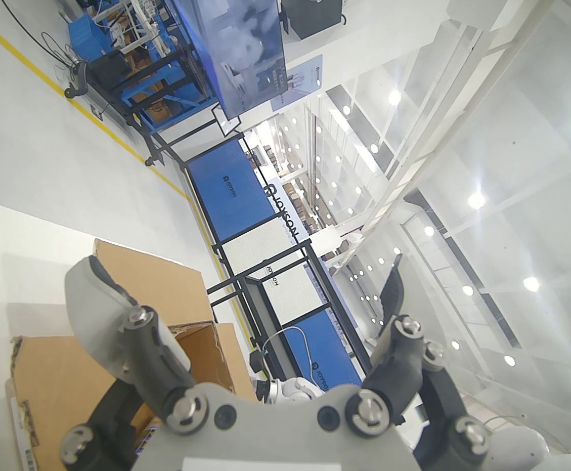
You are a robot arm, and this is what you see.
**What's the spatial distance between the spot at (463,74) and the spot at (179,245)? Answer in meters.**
About 5.36 m.

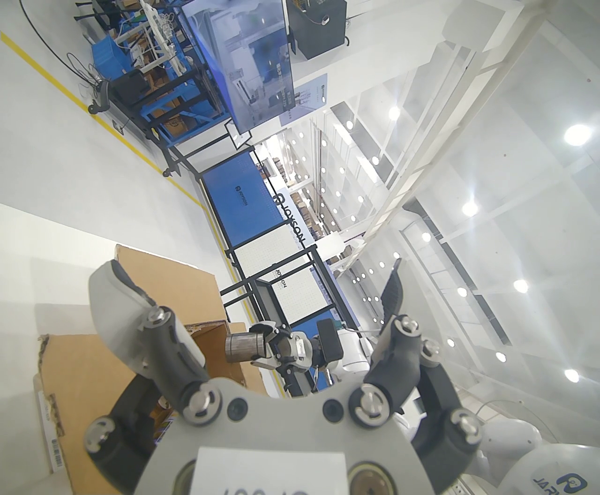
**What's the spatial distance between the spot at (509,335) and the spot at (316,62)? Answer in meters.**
About 6.56 m.

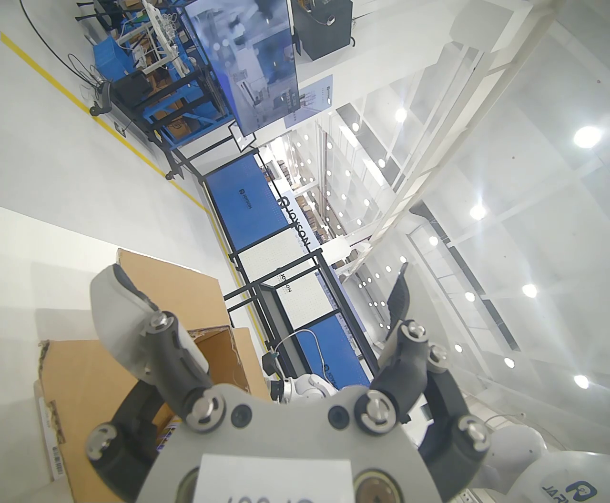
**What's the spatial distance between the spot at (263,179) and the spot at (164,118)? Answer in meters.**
About 1.55 m.

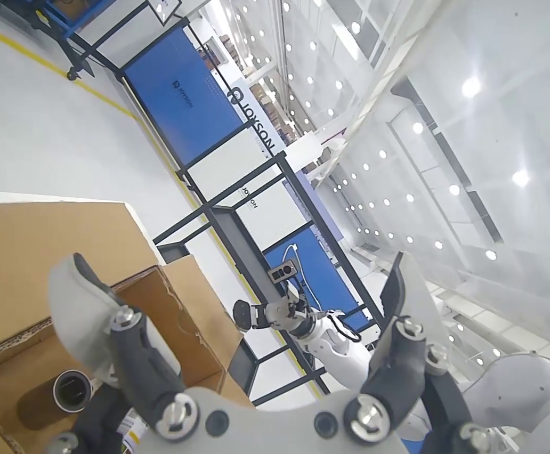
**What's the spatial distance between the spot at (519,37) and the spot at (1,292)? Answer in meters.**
About 5.69 m.

